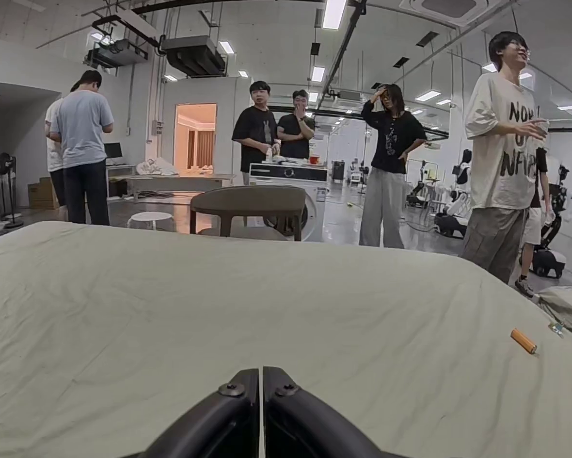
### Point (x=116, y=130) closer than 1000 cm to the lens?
Yes

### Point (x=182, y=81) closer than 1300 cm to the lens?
Yes

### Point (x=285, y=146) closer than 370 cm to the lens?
Yes

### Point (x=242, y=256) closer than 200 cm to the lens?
Yes

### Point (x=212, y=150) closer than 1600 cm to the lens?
Yes

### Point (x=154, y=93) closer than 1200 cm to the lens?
Yes

